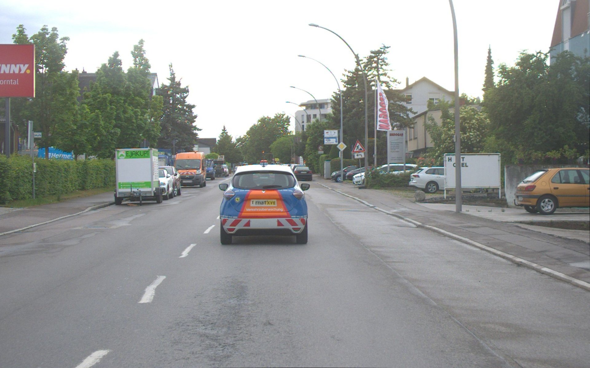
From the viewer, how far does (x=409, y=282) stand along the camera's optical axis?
45.5 ft

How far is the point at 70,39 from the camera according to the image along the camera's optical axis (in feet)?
151

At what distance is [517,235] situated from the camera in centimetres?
2259

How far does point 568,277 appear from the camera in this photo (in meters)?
14.7

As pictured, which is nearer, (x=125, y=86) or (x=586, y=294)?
(x=586, y=294)

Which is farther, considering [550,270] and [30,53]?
[30,53]

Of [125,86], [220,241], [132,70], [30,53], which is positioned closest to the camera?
[220,241]

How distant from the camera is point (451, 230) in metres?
24.6

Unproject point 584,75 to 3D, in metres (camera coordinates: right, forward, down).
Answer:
(12.52, 45.16, -4.48)

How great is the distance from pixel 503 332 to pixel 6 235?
1800 centimetres

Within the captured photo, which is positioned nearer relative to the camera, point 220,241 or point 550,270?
point 550,270

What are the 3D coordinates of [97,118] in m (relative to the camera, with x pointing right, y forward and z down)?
(-10.16, 54.85, -3.19)

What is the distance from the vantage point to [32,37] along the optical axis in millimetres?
45546

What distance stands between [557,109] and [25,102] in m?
23.0

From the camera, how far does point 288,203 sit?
64.4 ft

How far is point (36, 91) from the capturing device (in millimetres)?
40048

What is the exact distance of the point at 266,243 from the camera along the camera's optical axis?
20.3 metres

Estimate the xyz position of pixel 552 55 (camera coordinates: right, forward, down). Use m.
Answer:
(11.72, 47.58, -5.61)

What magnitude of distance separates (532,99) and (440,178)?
41.9ft

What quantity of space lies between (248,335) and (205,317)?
128 centimetres

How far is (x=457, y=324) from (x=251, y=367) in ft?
9.99

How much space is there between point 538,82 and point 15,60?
2247cm

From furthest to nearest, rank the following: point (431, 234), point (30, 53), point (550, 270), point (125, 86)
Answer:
1. point (125, 86)
2. point (30, 53)
3. point (431, 234)
4. point (550, 270)
